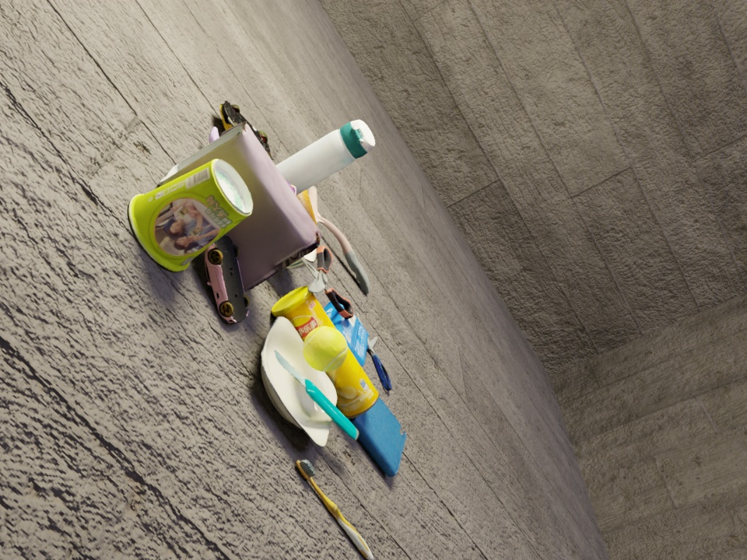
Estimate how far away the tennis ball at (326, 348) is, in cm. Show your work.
Opposite edges: (302, 348), (349, 348)
Physical span across the line of sight ≈ 6.7 cm
Span in pixels = 349 - 302 = 47 px
Focal length ≈ 710 px
Distance from the camera = focal length * physical span / span in pixels = 710 * 6.7 / 47 = 101.2 cm
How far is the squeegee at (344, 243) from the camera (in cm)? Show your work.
Opposite edges: (305, 189), (369, 293)
Physical span across the line of sight ≈ 25.6 cm
Span in pixels = sqrt((369 - 305)^2 + (293 - 189)^2) = 122 px
Distance from the camera = focal length * physical span / span in pixels = 710 * 25.6 / 122 = 149.0 cm
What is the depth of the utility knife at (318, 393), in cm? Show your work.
Opposite edges: (274, 352), (358, 438)
Physical span across the line of sight ≈ 16.7 cm
Span in pixels = sqrt((358 - 274)^2 + (438 - 352)^2) = 120 px
Distance from the camera = focal length * physical span / span in pixels = 710 * 16.7 / 120 = 98.8 cm
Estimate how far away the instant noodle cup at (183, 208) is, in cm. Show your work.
Opposite edges: (142, 247), (235, 169)
Physical span across the line of sight ≈ 15.1 cm
Span in pixels = sqrt((235 - 142)^2 + (247 - 169)^2) = 121 px
Distance from the camera = focal length * physical span / span in pixels = 710 * 15.1 / 121 = 88.6 cm
